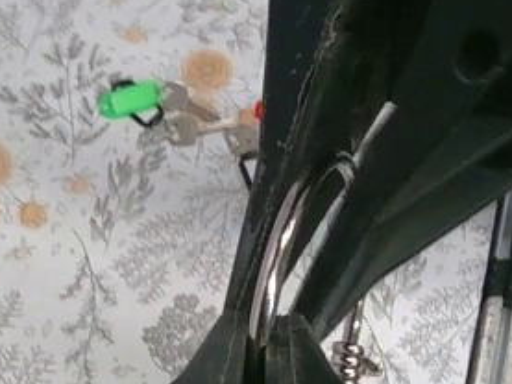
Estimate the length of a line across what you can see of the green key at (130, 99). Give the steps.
True size ≈ 4.8 cm
Opposite edges: (100, 109), (161, 90)
Size in the image = sqrt((161 - 100)^2 + (109 - 90)^2) = 64 px
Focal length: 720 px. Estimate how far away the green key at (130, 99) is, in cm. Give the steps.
Distance = focal length * true size / size in the image = 720 * 4.8 / 64 = 54.0 cm
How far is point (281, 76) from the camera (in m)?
0.147
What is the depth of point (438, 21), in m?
0.129
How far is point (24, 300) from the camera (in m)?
0.476
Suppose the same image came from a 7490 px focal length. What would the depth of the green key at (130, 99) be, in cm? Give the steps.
Distance = focal length * true size / size in the image = 7490 * 4.8 / 64 = 561.8 cm
